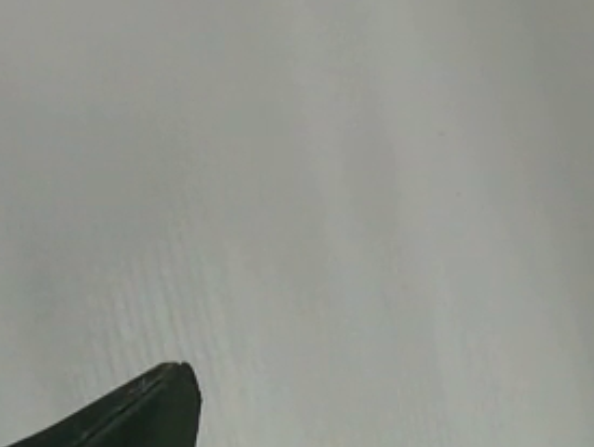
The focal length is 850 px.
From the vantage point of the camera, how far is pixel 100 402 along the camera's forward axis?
124 millimetres

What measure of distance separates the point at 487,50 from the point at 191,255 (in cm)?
17.5

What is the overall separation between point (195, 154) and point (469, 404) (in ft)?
0.514

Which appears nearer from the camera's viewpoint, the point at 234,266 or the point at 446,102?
the point at 234,266

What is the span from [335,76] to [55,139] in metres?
0.113

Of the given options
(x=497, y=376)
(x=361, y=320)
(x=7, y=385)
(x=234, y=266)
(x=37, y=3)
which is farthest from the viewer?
(x=497, y=376)

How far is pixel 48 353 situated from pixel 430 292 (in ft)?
0.506

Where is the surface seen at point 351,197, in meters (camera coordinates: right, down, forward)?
(0.022, -0.010, 0.332)

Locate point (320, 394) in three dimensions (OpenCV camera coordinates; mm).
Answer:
(9, 64, 314)

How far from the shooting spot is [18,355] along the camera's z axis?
26.2 centimetres

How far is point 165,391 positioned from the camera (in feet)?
0.434

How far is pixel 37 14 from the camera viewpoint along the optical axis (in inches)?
10.96

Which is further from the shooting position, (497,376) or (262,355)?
(497,376)

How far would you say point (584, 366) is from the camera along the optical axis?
39.3 cm

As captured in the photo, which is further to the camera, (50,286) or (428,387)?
(428,387)

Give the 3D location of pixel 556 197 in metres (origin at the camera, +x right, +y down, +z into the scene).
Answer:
(0.125, -0.013, 0.396)

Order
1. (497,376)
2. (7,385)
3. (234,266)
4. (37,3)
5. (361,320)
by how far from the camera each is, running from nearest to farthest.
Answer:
(7,385) → (37,3) → (234,266) → (361,320) → (497,376)

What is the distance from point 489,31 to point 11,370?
0.819ft

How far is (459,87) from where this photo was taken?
1.213 feet

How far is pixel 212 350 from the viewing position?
0.294 m

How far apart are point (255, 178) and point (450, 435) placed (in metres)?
0.135

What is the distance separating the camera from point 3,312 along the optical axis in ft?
0.857

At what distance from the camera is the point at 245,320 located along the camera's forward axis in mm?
302
